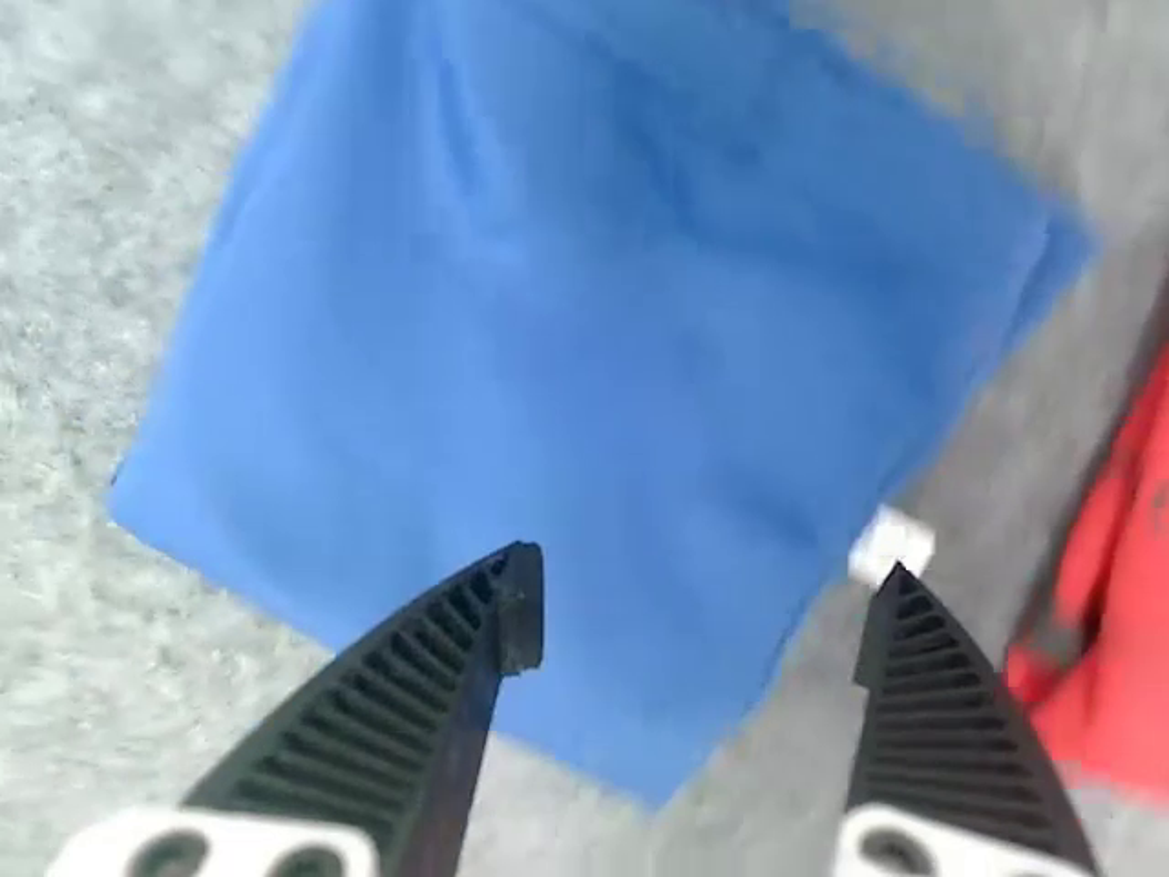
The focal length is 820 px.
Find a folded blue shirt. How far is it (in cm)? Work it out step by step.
Location: (603, 331)
Opposite edges: (246, 148), (878, 505)
Span in pixels = √((878 - 246)² + (505 - 148)²) = 726 px
Real span ≈ 16.4 cm
Distance = focal length × real span / span in pixels = 820 × 16.4 / 726 = 18.5 cm
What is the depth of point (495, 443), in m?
0.195
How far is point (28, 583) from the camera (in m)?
0.213
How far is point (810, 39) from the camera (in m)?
0.170
